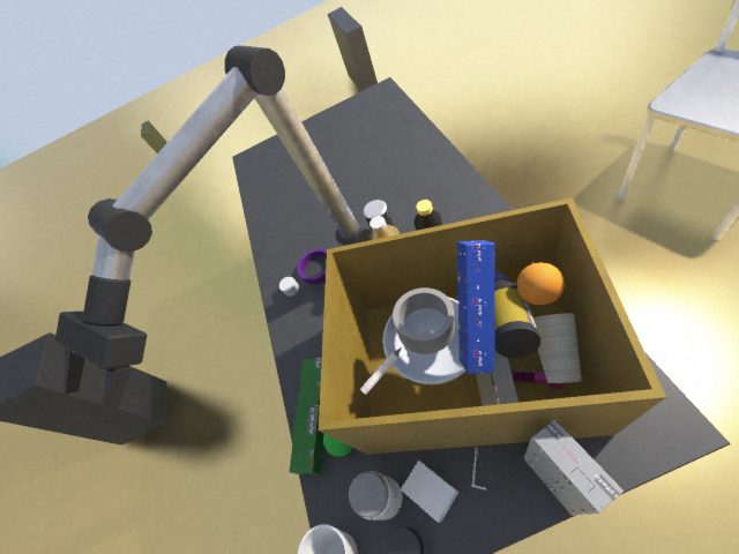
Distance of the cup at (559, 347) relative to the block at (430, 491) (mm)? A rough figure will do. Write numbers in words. two hundred ninety-five millimetres
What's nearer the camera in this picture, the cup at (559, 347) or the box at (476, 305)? the box
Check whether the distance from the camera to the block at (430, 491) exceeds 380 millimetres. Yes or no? yes
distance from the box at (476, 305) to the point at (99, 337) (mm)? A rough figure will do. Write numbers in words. four hundred seventy-five millimetres
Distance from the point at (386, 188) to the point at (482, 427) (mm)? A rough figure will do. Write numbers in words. six hundred eighty-eight millimetres
